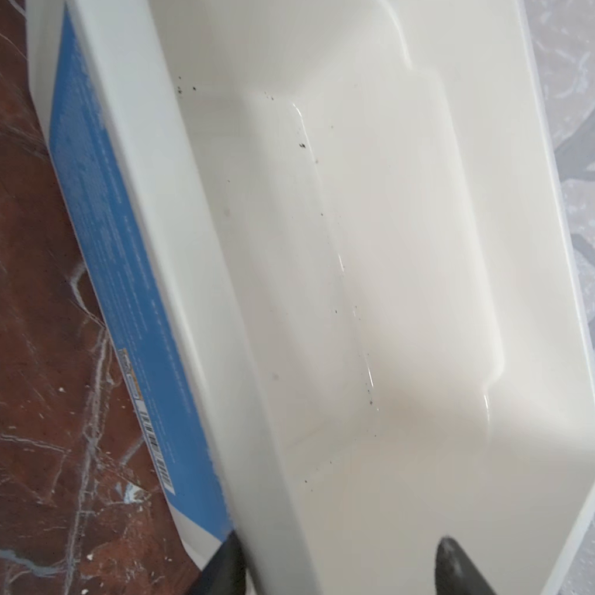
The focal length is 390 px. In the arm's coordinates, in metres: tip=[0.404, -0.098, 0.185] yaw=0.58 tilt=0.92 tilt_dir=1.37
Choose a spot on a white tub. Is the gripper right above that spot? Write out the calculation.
White tub: pixel (388, 231)
Spot straight below the gripper: (319, 556)
Offset right in the image ≈ 0.154 m
Offset up in the image ≈ 0.154 m
Image right, in the arm's axes = (cos(yaw), sin(yaw)) = (cos(0.58), sin(0.58)) = (0.836, 0.548)
Image up, in the arm's axes = (-sin(yaw), cos(yaw)) = (-0.548, 0.836)
Move = offset right * image right + offset up * image up = 0.154 * (0.836, 0.548) + 0.154 * (-0.548, 0.836) = (0.044, 0.213) m
Target = tip + move = (0.404, -0.098) + (0.044, 0.213) = (0.448, 0.115) m
Length of the move = sqrt(0.044^2 + 0.213^2) = 0.217 m
Lined up (within 0.02 m)? 0.217 >= 0.02, so no
